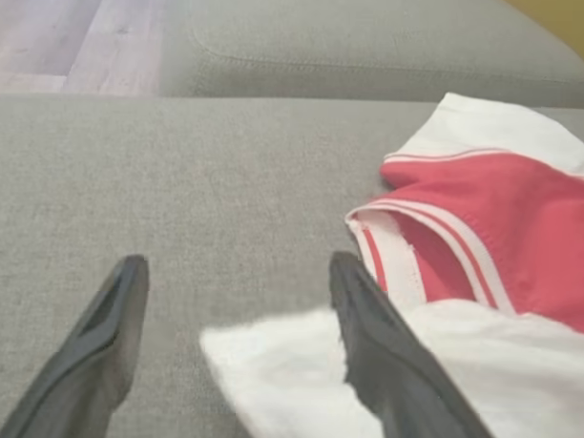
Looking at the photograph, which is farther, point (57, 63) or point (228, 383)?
point (57, 63)

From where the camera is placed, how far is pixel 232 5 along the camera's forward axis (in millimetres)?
563

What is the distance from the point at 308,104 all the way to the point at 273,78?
17.9 centimetres

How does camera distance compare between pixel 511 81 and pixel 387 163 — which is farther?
pixel 511 81

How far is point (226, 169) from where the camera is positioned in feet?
0.897

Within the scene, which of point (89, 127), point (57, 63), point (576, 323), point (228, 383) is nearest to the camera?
point (228, 383)

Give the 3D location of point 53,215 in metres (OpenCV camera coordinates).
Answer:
(-0.122, -0.002, 0.227)

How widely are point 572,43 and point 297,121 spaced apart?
0.568 metres

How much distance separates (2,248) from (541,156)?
11.95 inches

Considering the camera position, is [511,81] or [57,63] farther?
[57,63]

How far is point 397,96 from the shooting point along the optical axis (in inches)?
21.68

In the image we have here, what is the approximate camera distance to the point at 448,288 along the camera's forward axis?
0.704 feet

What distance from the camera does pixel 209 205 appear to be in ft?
0.803

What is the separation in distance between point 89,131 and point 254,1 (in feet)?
1.175

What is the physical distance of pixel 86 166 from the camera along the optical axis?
26.1cm

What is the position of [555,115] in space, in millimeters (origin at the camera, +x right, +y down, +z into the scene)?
(208, -83, 392)

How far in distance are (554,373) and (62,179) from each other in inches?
9.39

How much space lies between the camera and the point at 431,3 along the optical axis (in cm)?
64.2

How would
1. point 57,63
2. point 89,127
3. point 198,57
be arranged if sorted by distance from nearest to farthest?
point 89,127, point 198,57, point 57,63

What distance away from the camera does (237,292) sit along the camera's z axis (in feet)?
0.672

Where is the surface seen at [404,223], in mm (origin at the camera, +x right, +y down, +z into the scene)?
(53, 2, 236)

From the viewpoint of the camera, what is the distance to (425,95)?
0.557 metres

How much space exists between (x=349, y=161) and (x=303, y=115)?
6.4 cm
